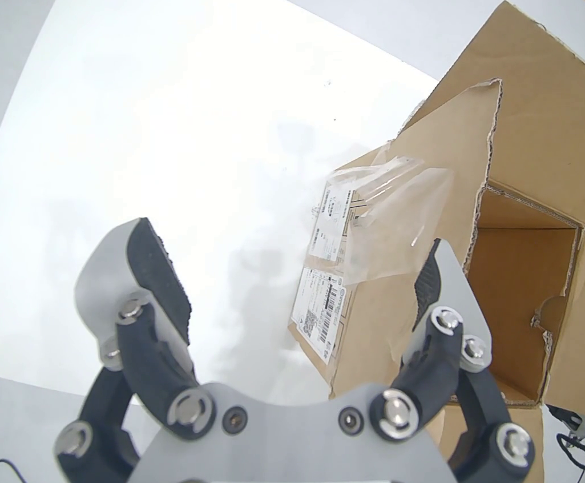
- How far is the spot at pixel (154, 218) from me, looking through this camera? Reply in plain English.
- The depth of the spot at pixel (154, 218) is 344 mm.
- Is the spot at pixel (423, 63) or is the spot at pixel (212, 193) the farther one from the camera? Reply in plain English.
- As for the spot at pixel (423, 63) and the spot at pixel (212, 193), the farther away is the spot at pixel (423, 63).
- Of the spot at pixel (297, 77) and the spot at pixel (109, 128), which lies nearer to the camera? Reply in plain English.
- When the spot at pixel (297, 77) and the spot at pixel (109, 128) are compared by distance to the camera, the closer is the spot at pixel (109, 128).
- distance from the spot at pixel (87, 55) to the spot at pixel (297, 77)? Reply in plain English.
- The 3D distance between the spot at pixel (87, 55) and the spot at pixel (297, 77) comes to 271 mm.
